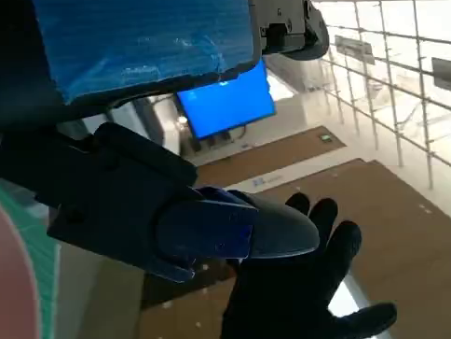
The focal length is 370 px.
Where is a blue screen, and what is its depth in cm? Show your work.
Location: (230, 103)
Endpoints: (187, 119), (269, 86)
Apparent span = sqrt((269 - 187)^2 + (119 - 86)^2) = 88 px
True span ≈ 33.0 cm
Depth = focal length * true span / apparent span = 370 * 33.0 / 88 = 138.8 cm
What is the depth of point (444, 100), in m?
3.108
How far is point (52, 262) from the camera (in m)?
0.502
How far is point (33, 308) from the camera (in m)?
0.292
